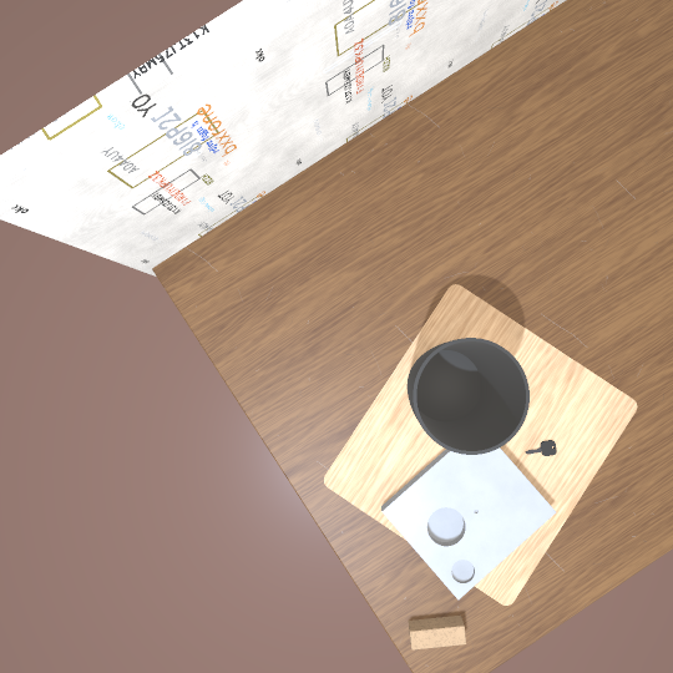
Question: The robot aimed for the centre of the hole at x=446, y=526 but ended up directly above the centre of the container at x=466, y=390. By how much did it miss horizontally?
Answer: 19.2 centimeters

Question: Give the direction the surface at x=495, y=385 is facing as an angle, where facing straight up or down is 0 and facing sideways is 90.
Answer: 87 degrees

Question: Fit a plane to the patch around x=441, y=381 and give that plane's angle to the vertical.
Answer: 90 degrees

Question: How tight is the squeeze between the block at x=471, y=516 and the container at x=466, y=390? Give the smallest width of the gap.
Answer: 1.2 centimeters

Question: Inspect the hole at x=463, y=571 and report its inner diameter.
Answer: 3.2 centimeters

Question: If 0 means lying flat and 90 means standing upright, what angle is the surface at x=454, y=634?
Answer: 0 degrees

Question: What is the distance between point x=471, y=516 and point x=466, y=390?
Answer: 17.2 centimeters

